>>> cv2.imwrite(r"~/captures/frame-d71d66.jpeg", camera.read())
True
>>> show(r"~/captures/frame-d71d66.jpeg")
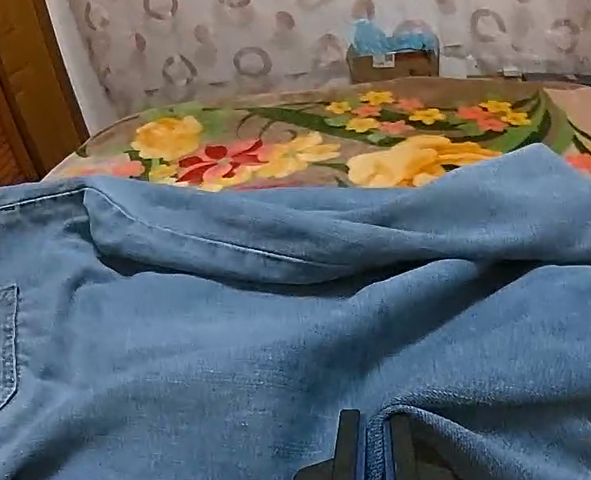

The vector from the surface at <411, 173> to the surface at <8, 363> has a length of 0.79 m.
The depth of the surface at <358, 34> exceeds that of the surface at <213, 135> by 0.55 m.
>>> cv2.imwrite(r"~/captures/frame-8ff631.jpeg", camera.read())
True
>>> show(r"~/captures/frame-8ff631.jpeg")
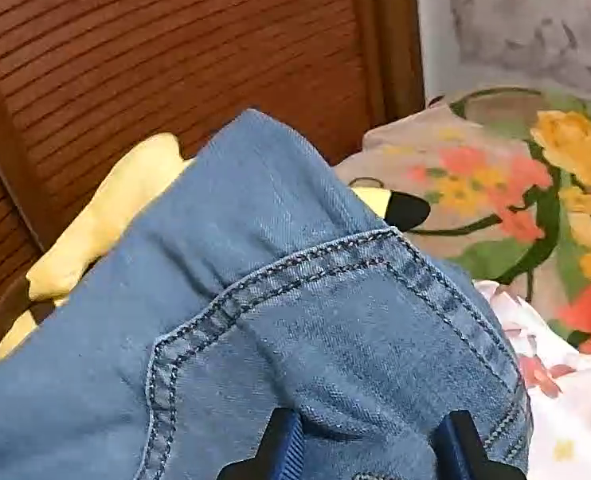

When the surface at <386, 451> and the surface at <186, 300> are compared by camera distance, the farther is the surface at <186, 300>.
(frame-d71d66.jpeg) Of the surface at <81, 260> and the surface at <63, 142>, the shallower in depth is the surface at <81, 260>.
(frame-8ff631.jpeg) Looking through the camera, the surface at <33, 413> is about 0.13 m away.
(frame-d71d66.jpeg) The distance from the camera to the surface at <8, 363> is 0.22 m.
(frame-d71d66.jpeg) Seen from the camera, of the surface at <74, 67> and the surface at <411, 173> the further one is the surface at <74, 67>.
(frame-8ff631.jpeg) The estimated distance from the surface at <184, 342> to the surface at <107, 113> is 0.55 m.
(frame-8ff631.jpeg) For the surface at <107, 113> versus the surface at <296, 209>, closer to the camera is the surface at <296, 209>.
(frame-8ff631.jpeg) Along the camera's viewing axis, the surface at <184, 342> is 0.14 m out.
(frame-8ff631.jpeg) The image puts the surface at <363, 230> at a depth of 0.15 m.
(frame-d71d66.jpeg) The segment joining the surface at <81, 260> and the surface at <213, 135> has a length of 1.01 m.
